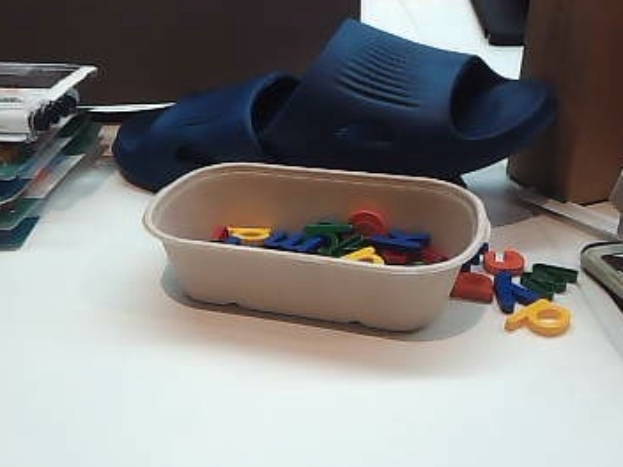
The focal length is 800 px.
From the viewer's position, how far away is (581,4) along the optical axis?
517 millimetres

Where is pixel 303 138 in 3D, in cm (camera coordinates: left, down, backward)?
(0.5, -6.2, -53.0)

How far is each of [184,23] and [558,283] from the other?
0.387 meters

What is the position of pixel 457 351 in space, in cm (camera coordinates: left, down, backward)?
(-7.5, 6.0, -42.1)

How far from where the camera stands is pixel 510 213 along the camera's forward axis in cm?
56.4

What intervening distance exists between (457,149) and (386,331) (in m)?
0.135

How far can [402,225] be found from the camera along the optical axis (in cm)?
50.0

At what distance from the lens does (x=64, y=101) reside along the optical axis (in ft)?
1.888

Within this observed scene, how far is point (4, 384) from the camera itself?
0.396 metres

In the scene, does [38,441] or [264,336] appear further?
[264,336]

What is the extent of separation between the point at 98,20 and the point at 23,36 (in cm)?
6.7

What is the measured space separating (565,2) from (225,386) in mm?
329

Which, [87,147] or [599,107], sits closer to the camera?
[599,107]

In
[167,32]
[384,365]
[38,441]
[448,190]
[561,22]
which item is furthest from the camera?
[167,32]

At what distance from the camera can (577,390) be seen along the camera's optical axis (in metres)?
0.395

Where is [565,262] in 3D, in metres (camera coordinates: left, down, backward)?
(-0.153, 0.018, -0.504)

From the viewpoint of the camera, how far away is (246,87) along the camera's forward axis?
1.919 feet

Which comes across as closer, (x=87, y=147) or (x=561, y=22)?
(x=561, y=22)

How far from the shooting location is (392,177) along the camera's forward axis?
1.626ft

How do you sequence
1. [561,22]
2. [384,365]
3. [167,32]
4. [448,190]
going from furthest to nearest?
[167,32] → [561,22] → [448,190] → [384,365]

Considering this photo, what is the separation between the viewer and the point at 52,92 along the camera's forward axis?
0.547m

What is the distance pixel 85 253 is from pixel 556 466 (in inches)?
12.31

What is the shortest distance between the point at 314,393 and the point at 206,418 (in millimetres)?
54
